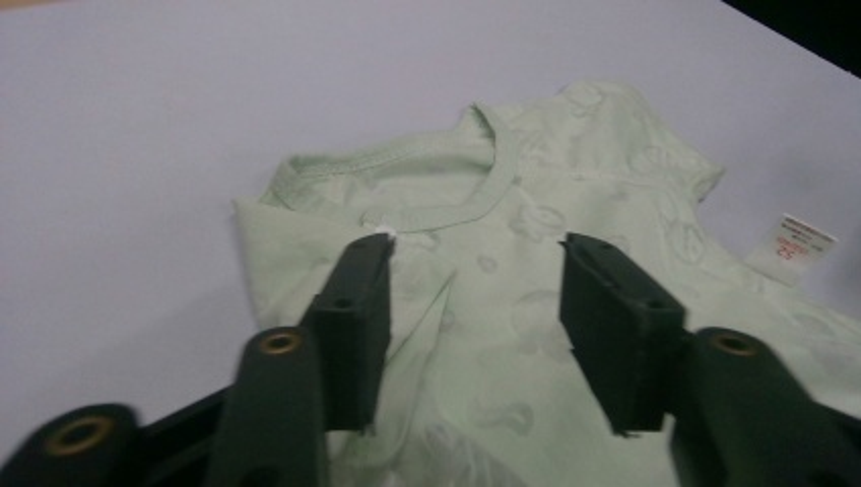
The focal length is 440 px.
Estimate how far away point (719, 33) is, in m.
0.350
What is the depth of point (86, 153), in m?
0.172
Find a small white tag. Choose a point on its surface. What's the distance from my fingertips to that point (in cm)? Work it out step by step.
Where the fingertips would meet: pixel (468, 272), depth ~ 11.4 cm
Small white tag: pixel (797, 244), depth ~ 18.0 cm
Forward = object depth - fingertip depth = 18.0 - 11.4 = 6.6 cm
Right of the fingertips ~ 14.1 cm
Down from the fingertips ~ -0.7 cm
Total distance = sqrt(forward**2 + right**2 + down**2) = sqrt(6.6**2 + 14.1**2 + (-0.7)**2) = 15.6 cm
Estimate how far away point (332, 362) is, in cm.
7.1
